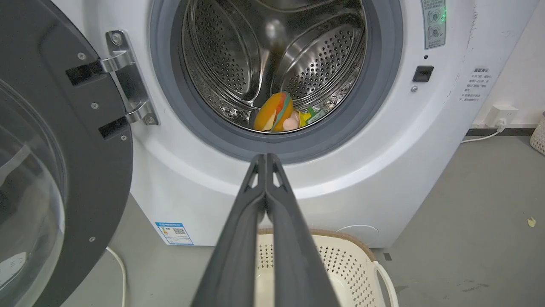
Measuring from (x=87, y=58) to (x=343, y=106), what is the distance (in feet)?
1.227

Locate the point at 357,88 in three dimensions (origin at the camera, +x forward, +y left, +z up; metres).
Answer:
(0.340, -0.143, 0.099)

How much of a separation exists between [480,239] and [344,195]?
52.5 cm

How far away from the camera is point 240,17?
582 millimetres

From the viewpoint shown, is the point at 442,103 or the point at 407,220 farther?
the point at 407,220

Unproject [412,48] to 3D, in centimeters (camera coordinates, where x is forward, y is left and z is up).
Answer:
(26.4, -18.6, 13.1)

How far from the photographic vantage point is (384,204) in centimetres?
42.7

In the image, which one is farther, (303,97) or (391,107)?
(303,97)

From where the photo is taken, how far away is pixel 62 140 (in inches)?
9.22

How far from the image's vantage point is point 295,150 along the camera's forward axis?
1.257 feet

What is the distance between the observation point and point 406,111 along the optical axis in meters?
0.318

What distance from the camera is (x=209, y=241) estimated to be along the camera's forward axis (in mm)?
554

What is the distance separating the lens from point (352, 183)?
393 millimetres

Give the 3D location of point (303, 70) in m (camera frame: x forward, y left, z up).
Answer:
(0.666, -0.104, 0.250)

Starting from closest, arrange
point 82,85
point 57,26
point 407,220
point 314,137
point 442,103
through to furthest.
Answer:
1. point 57,26
2. point 82,85
3. point 442,103
4. point 314,137
5. point 407,220

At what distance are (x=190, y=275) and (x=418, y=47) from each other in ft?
2.232

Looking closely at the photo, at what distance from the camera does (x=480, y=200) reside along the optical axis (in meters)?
0.673

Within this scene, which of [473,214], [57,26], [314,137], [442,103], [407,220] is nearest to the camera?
[57,26]

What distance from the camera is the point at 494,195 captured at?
68.2 centimetres

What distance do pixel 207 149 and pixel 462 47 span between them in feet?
1.319

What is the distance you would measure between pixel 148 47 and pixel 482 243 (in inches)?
36.45

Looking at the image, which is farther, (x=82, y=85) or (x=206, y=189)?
(x=206, y=189)
